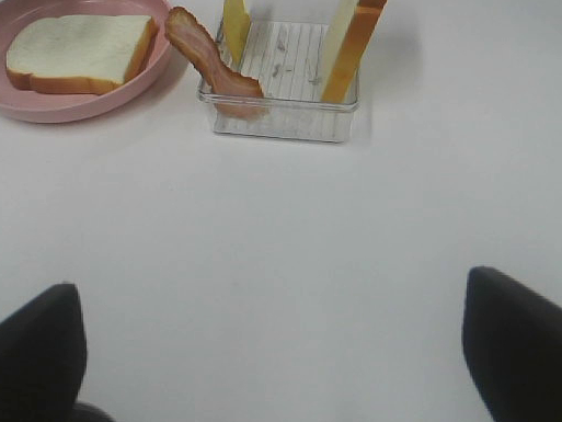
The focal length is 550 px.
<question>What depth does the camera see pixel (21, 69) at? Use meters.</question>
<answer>0.491 meters.</answer>
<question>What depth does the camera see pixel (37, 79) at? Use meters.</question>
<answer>0.487 meters.</answer>
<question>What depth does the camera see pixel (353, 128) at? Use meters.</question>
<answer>0.480 meters.</answer>
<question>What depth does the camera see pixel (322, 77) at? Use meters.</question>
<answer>0.489 meters.</answer>
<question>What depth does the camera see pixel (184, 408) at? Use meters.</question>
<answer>0.343 meters.</answer>
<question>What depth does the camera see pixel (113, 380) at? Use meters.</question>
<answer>0.353 meters.</answer>
